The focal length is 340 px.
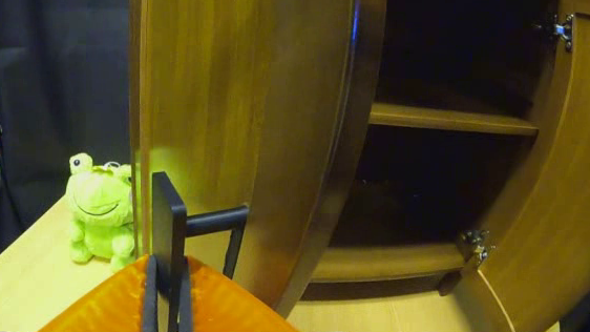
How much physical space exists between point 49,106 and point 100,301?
0.635 meters

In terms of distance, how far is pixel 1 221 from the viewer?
1.754ft

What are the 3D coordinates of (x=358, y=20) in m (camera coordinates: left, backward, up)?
(-0.020, -0.082, 0.042)

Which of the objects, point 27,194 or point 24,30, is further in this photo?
point 27,194

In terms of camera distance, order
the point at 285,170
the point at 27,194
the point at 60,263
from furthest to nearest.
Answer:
the point at 27,194
the point at 60,263
the point at 285,170

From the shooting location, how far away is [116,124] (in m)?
0.648

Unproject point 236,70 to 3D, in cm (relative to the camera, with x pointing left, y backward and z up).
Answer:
(2.4, -13.7, 4.6)

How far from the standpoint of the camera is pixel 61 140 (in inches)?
22.80

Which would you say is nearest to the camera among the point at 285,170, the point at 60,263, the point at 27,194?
the point at 285,170

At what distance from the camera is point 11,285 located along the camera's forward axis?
1.104 ft

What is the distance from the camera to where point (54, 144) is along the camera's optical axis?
0.572 metres

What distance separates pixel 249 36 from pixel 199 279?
0.365ft

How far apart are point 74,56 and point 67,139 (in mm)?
208

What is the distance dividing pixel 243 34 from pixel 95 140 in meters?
0.651

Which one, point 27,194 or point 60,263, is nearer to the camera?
point 60,263

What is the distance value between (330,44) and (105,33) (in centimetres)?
64.3

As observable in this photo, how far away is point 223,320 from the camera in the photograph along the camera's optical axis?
96 millimetres

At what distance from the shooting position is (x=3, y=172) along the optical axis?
1.695 feet

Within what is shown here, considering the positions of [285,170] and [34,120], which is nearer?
[285,170]

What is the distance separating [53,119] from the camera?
21.46 inches

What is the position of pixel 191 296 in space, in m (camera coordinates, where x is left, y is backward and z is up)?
(0.031, -0.107, -0.054)

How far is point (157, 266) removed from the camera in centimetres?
12.6

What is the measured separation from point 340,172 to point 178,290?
76 millimetres
